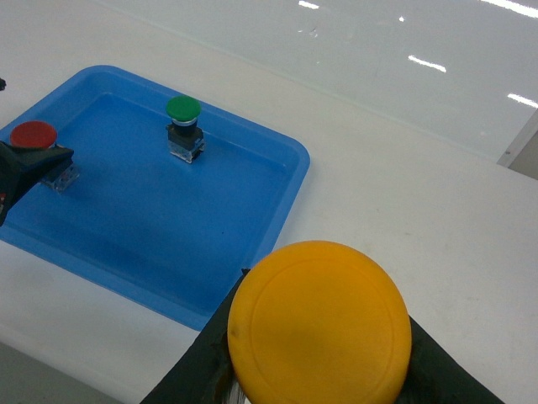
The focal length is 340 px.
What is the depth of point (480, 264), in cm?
41.5
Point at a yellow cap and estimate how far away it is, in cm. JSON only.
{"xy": [320, 327], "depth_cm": 6.5}
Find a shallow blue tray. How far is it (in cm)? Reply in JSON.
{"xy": [160, 229], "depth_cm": 35.8}
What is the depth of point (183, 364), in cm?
6.5
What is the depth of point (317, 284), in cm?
6.8
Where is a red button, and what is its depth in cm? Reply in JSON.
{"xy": [32, 134], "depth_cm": 30.9}
